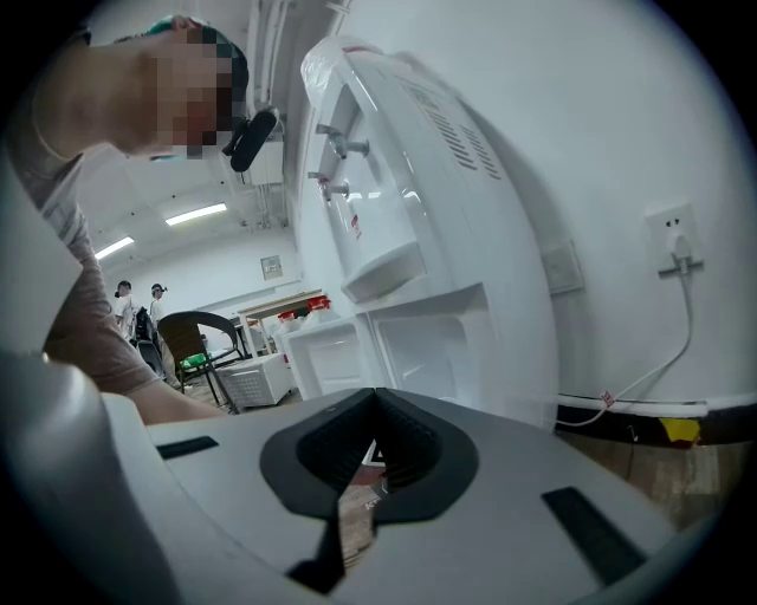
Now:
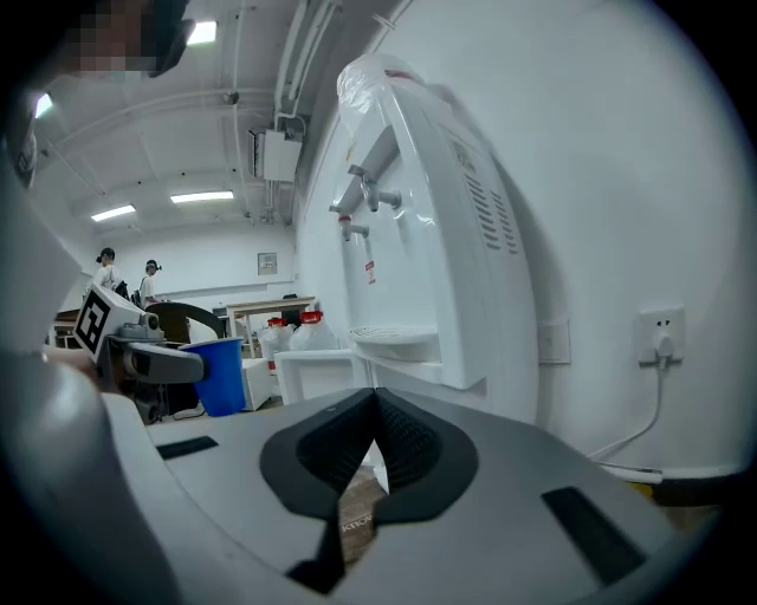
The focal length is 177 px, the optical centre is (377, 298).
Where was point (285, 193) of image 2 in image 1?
[277, 195]
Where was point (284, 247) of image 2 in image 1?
[285, 248]
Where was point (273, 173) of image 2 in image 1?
[261, 177]
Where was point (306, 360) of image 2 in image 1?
[312, 335]
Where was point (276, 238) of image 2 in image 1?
[275, 241]
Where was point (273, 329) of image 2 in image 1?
[284, 323]
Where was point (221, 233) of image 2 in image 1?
[222, 246]
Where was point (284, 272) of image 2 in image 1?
[289, 273]
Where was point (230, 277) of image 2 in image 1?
[237, 286]
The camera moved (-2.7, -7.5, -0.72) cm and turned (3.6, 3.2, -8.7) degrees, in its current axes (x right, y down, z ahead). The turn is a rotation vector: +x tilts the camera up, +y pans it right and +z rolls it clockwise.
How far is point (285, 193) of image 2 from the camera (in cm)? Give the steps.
In image 1: (277, 195)
Lens distortion: too large to triangulate
Depth ≈ 328.1 cm
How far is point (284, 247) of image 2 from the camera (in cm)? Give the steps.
In image 1: (285, 248)
Lens distortion: too large to triangulate
Depth ≈ 408.8 cm
